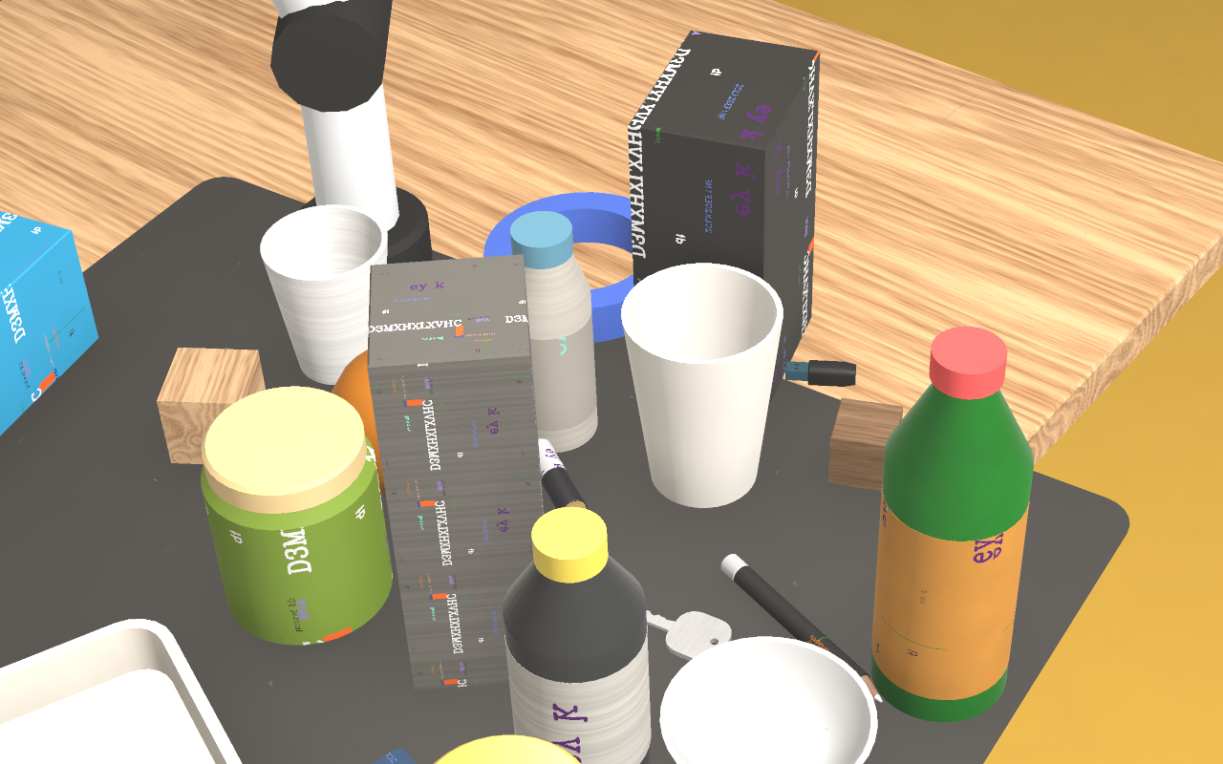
Looking at this photo, what's the depth of the box at (731, 169)? Answer: 98.9 cm
What's the distance to the battery at (557, 478) from the camera position? Answer: 103.7 cm
Along the optical axis, what's the offset from the bottle at (558, 329) to point (418, 56)? Answer: 35.2 cm
